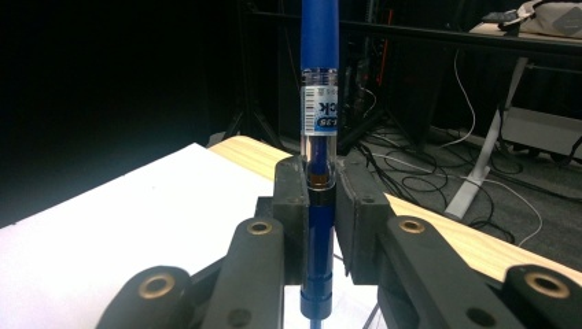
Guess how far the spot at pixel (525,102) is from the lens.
1.25 meters.

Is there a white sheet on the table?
Yes, there is.

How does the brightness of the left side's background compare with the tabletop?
The background on the left is almost black, while the tabletop is brightly lit.

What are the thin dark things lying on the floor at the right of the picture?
Cables

